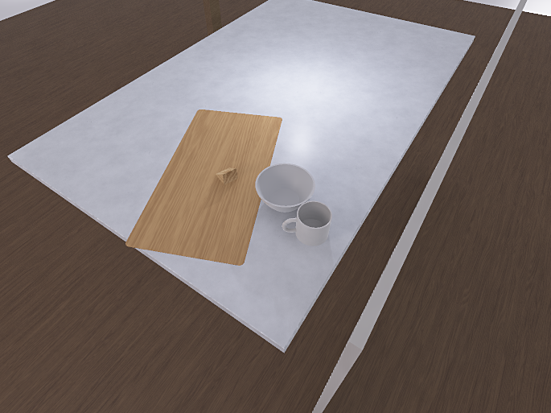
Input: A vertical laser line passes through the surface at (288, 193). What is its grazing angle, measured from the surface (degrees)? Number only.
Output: 89
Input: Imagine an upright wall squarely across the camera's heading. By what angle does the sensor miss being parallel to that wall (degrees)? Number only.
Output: 51
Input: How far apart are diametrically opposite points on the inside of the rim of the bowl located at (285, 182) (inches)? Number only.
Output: 5.9
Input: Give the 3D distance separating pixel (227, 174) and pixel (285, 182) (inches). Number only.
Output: 6.7
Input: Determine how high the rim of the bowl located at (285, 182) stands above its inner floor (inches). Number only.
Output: 2.5
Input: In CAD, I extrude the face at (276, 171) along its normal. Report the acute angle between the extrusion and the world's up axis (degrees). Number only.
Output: 66
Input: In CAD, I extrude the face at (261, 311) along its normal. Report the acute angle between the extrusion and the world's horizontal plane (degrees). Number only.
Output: 90
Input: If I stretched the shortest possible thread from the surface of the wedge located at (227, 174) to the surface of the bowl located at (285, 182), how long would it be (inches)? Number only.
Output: 3.4
